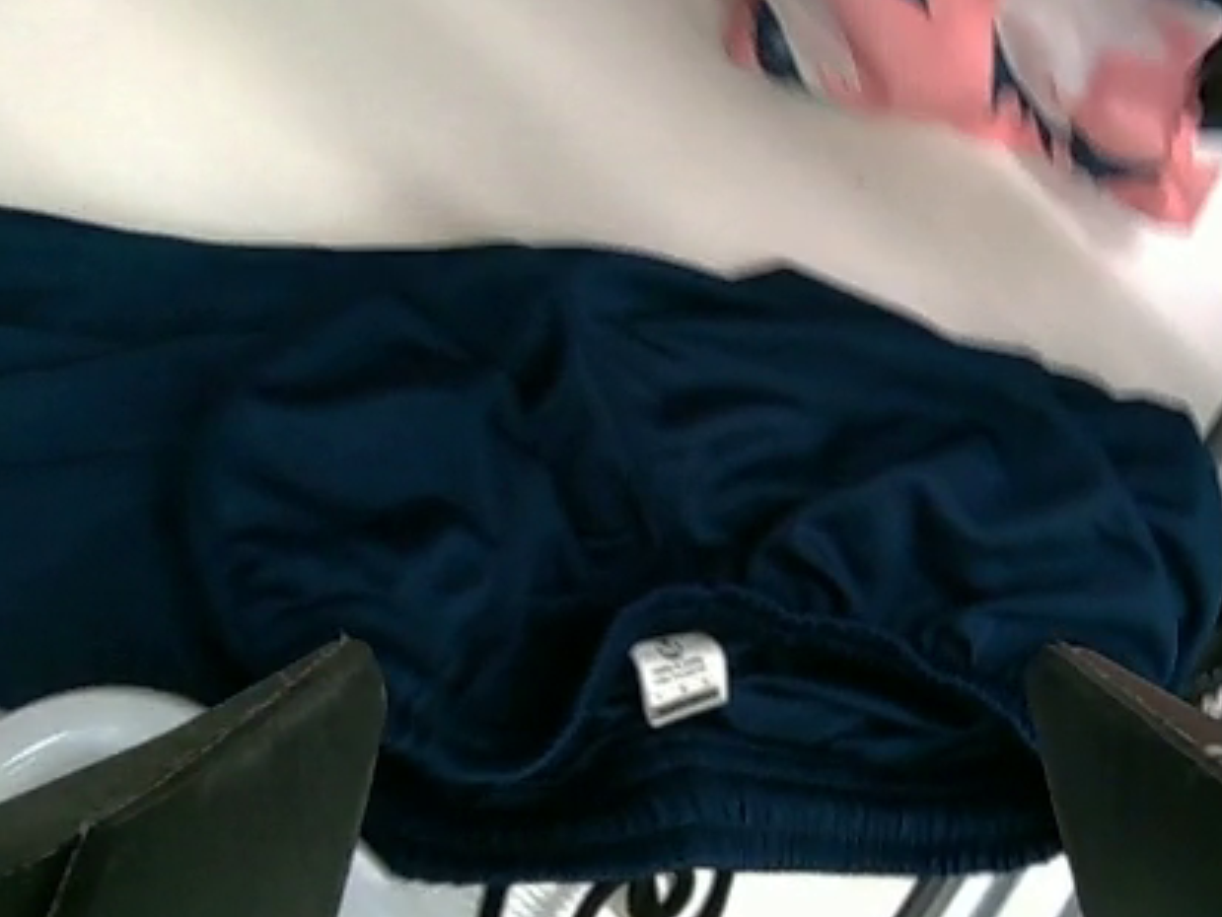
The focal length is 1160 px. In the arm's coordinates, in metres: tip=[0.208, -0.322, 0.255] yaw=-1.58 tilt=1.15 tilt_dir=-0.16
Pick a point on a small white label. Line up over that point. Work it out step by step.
Small white label: at (682, 678)
Spot straight below the gripper: (507, 756)
Offset right in the image: about 0.064 m
Offset up in the image: about 0.031 m
Image right, in the arm's axes = (cos(yaw), sin(yaw)) = (cos(-1.58), sin(-1.58)) = (-0.009, -1.000)
Image up, in the arm's axes = (-sin(yaw), cos(yaw)) = (1.000, -0.009)
Move = offset right * image right + offset up * image up = 0.064 * (-0.009, -1.000) + 0.031 * (1.000, -0.009) = (0.030, -0.064) m
Target = tip + move = (0.208, -0.322) + (0.030, -0.064) = (0.238, -0.386) m
Length of the move = sqrt(0.030^2 + (-0.064)^2) = 0.071 m
Already lined up (within 0.02 m)? 0.071 >= 0.02, so no
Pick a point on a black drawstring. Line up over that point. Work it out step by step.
Black drawstring: at (643, 915)
Spot straight below the gripper: (507, 756)
Offset right in the image: about 0.057 m
Offset up in the image: about -0.044 m
Image right, in the arm's axes = (cos(yaw), sin(yaw)) = (cos(-1.58), sin(-1.58)) = (-0.009, -1.000)
Image up, in the arm's axes = (-sin(yaw), cos(yaw)) = (1.000, -0.009)
Move = offset right * image right + offset up * image up = 0.057 * (-0.009, -1.000) + (-0.044) * (1.000, -0.009) = (-0.045, -0.057) m
Target = tip + move = (0.208, -0.322) + (-0.045, -0.057) = (0.163, -0.379) m
Length of the move = sqrt((-0.045)^2 + (-0.057)^2) = 0.073 m
Already lined up (within 0.02 m)? 0.073 >= 0.02, so no
